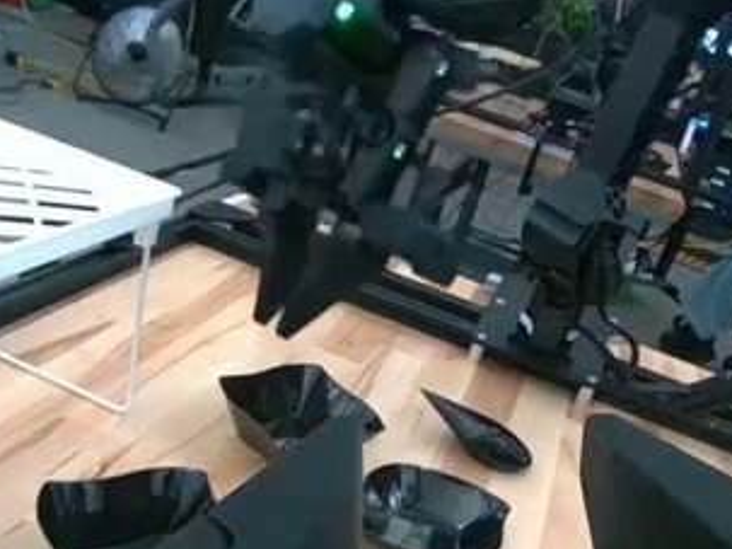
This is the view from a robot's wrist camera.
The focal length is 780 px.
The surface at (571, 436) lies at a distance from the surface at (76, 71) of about 4.56 m.
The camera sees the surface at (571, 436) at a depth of 0.64 m.
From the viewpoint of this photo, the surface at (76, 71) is 4.62 m away.
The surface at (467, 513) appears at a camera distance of 0.46 m.
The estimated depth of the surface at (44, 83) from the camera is 4.37 m.
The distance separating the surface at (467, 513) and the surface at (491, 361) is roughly 0.29 m.
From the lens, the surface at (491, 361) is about 0.74 m away.
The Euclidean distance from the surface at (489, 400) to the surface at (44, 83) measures 4.29 m.
